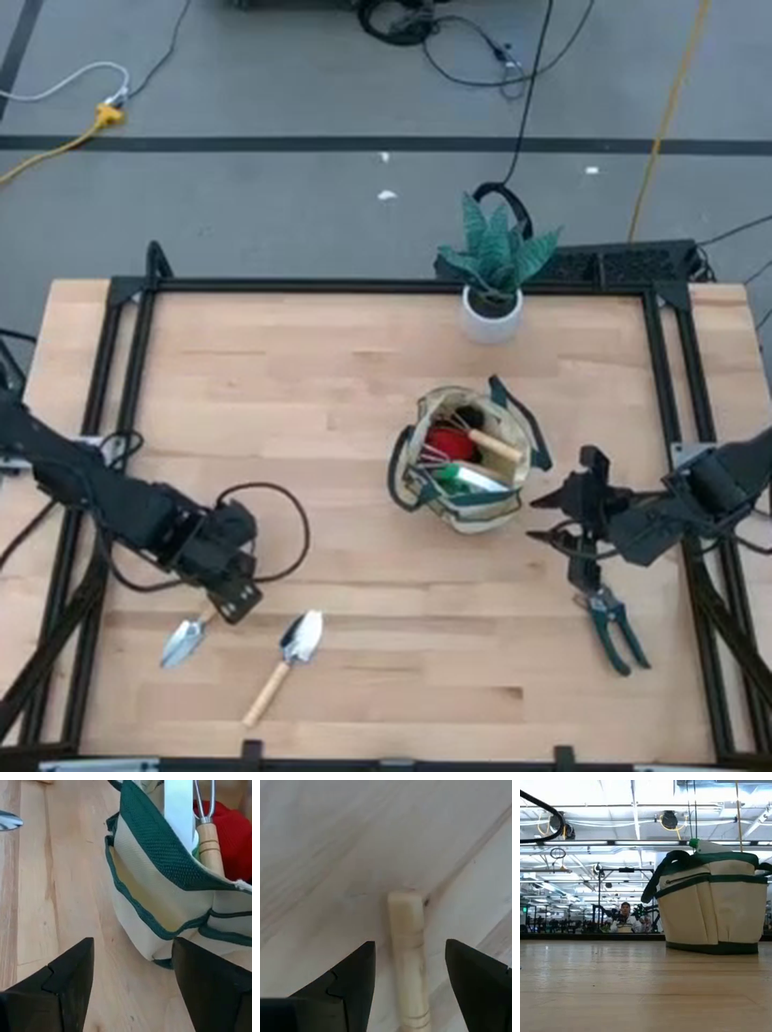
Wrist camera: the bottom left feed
the bag seen at (186, 900) lateral offset relative to the gripper (centimetres): right by 3.1
vertical TCP jog to the bag seen at (186, 900) in wrist frame (centimetres): up by 1.6
forward reach from the gripper tips to the bag seen at (186, 900) (centimetres): 2.1
